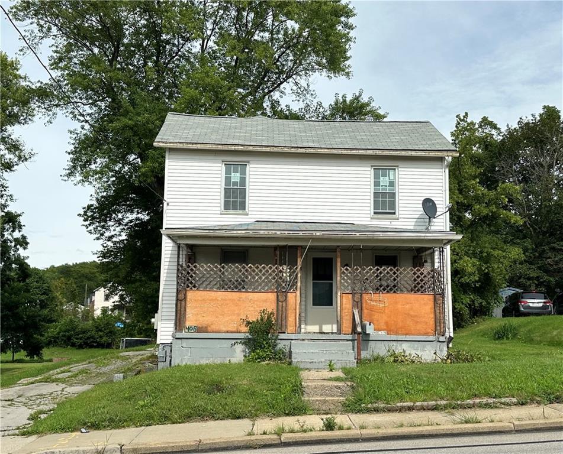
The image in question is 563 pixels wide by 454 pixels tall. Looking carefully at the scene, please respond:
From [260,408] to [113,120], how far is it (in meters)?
21.8

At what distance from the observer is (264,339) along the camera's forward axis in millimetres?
12023

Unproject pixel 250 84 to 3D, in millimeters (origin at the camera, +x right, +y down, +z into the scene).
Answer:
(-1824, -8311, 29422)

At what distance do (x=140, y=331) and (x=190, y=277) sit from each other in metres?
20.8

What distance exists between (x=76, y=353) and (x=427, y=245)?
2649cm

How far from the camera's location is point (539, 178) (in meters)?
37.4

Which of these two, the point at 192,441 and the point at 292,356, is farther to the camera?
the point at 292,356

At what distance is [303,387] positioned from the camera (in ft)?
30.0

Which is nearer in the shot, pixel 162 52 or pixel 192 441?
pixel 192 441

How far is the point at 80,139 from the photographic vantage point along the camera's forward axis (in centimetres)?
2716

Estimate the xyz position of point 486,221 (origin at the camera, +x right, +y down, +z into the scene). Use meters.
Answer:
(10.96, -0.27, 27.00)

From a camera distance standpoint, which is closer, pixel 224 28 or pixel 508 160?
pixel 224 28

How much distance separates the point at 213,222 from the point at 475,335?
37.0ft

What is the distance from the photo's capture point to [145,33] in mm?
28859

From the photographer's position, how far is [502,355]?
1255 centimetres

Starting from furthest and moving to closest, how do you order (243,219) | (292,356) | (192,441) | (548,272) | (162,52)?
(548,272)
(162,52)
(243,219)
(292,356)
(192,441)

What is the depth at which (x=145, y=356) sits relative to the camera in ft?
56.1

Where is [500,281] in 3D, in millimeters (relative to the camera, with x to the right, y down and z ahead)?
(11076, 2769, 25594)

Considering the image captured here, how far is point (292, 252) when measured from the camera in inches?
567

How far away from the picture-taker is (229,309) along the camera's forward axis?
12391 mm

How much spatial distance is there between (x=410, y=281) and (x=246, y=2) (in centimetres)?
2092

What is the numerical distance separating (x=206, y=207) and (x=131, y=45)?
17863 millimetres

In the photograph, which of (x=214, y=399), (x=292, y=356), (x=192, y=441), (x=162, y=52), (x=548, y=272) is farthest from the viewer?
(x=548, y=272)
